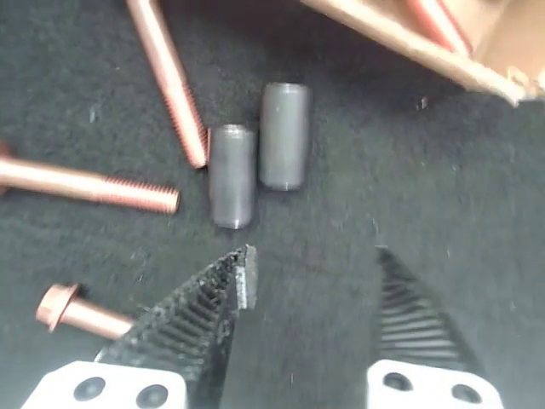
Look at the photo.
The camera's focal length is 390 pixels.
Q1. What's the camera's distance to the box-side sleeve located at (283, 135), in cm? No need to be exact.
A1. 14

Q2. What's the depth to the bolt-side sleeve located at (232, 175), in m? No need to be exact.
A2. 0.14

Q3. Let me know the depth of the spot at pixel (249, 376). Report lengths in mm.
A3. 188

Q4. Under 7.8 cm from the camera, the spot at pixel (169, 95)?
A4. no

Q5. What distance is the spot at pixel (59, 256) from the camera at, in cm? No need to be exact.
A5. 17

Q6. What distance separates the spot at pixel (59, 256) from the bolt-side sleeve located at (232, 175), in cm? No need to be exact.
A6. 9

